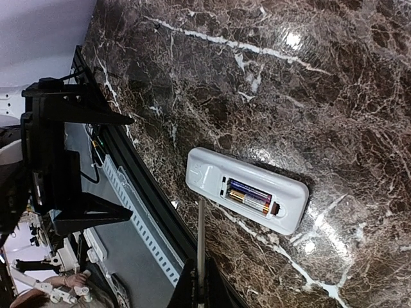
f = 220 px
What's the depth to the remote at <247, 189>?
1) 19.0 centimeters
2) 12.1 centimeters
1

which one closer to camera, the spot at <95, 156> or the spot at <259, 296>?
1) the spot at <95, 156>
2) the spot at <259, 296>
2

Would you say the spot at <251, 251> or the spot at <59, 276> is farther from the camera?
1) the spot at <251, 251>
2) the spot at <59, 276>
2

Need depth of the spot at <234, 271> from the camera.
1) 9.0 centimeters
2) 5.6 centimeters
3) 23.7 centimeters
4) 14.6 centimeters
3

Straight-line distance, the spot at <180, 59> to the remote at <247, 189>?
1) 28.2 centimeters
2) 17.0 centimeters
2

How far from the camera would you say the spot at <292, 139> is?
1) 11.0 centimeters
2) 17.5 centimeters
2

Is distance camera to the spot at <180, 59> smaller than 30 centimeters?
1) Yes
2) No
1

